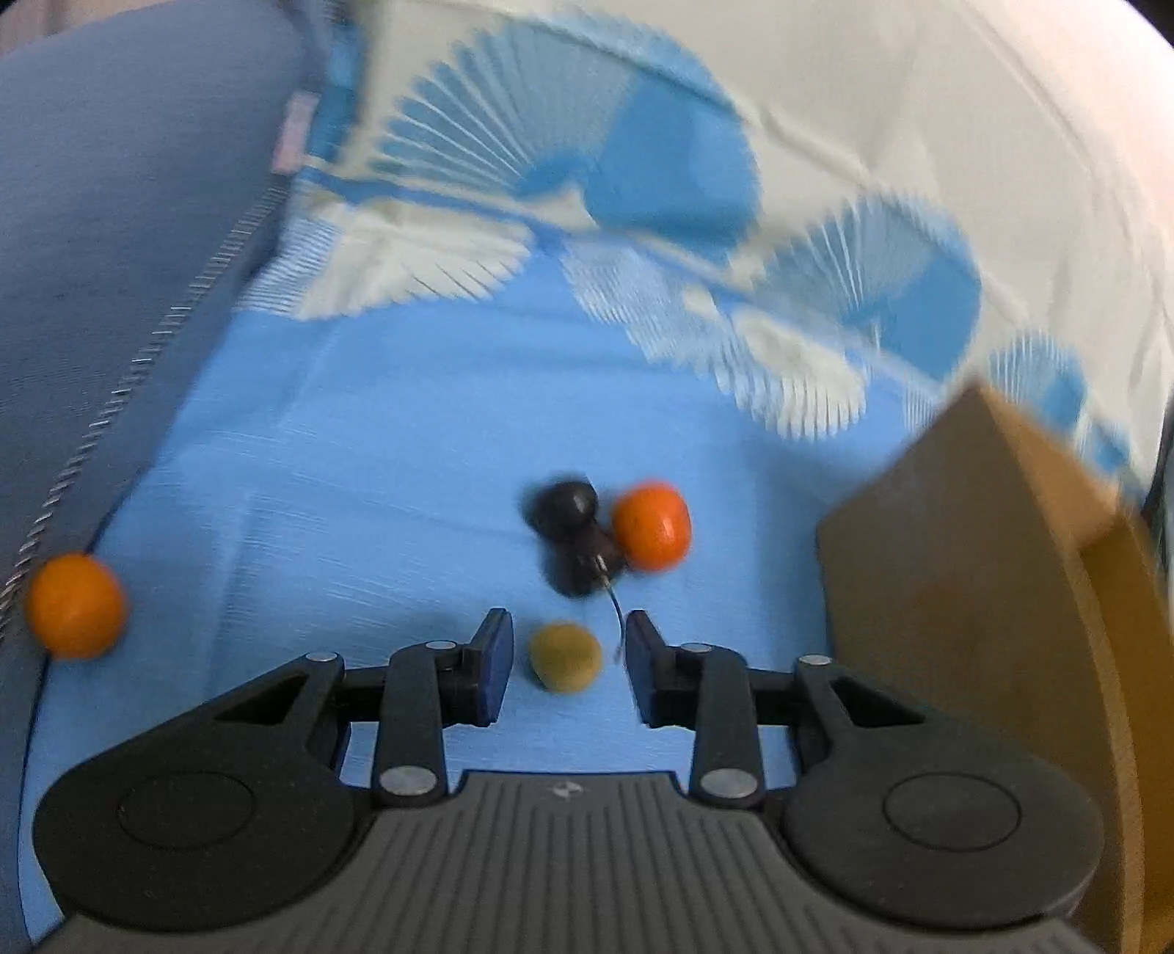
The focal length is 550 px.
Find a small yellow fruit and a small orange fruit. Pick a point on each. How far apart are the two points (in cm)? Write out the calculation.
Small yellow fruit: at (564, 654), depth ≈ 18.4 cm
Small orange fruit: at (650, 518), depth ≈ 22.3 cm
Difference across the image ≈ 5.7 cm
Depth difference = 22.3 - 18.4 = 3.9 cm
Total distance = √(difference across the image² + depth difference²) = √(5.7² + 3.9²) = 6.9 cm
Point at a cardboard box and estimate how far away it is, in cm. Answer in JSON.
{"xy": [992, 584], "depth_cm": 17.1}
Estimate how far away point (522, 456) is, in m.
0.248
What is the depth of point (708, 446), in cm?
29.8
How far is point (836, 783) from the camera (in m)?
0.056
